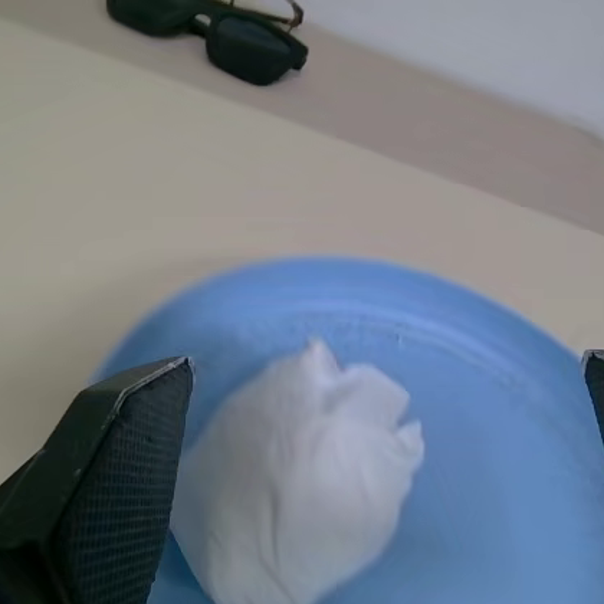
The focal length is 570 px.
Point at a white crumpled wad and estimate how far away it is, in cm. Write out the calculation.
Position in the image: (301, 495)
Edges: (227, 397), (366, 565)
Size in pixels = sqrt((366 - 227)^2 + (565 - 397)^2) = 218 px
Physical size: about 6.6 cm
Depth = focal length * physical size / size in pixels = 570 * 6.6 / 218 = 17.3 cm
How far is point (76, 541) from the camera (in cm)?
6.1
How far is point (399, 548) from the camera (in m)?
0.161
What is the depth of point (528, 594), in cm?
16.5
